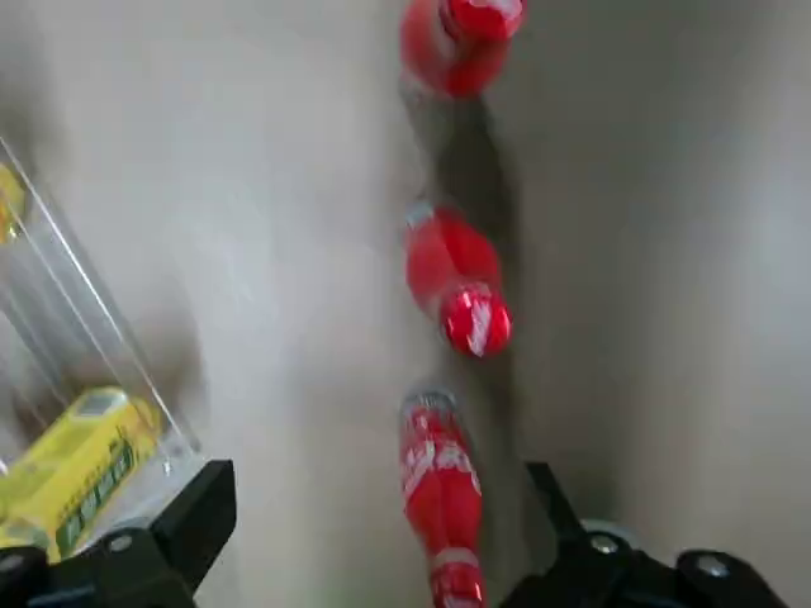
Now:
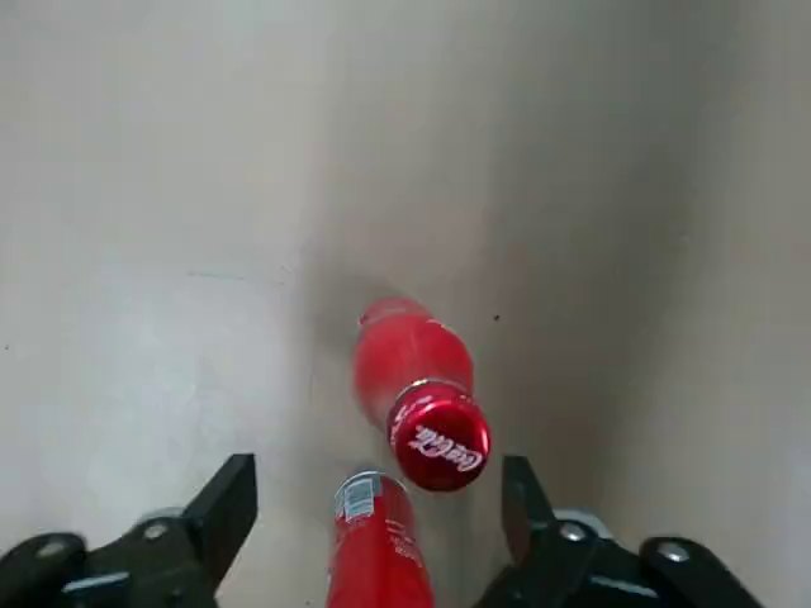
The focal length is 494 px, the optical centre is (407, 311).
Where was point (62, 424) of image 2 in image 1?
[158, 192]
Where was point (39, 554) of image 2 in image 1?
on the gripper
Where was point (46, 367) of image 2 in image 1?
[133, 141]
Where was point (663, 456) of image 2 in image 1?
[701, 160]
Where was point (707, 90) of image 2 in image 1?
out of view
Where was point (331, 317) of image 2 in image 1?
[372, 55]
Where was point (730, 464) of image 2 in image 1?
[769, 161]
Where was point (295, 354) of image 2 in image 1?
[345, 97]
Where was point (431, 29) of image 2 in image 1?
out of view
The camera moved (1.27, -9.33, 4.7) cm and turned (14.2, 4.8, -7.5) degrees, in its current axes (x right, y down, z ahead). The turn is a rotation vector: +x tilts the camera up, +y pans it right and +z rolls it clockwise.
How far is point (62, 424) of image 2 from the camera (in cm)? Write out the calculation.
In image 1: (158, 192)
Lens distortion: small
Corrected for the turn = (158, 192) rotated by (-14.2, -4.8, 7.5) degrees = (124, 280)
Parallax in y = 280 - 424 = -144 px
Pixels from centre = 280 - 311 = -31 px
Depth = (focal length · move down - pixels from centre · move ahead) / parallax = (494 · (-9.33) - (-31) · 4.7) / (-144) = (-4609.02 - (-145.7)) / (-144) = -4463.32 / (-144) = 31.0 cm
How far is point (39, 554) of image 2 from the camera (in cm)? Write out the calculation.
In image 1: it moves with the camera, so can't triangulate
Estimated depth ≈ 9.2 cm
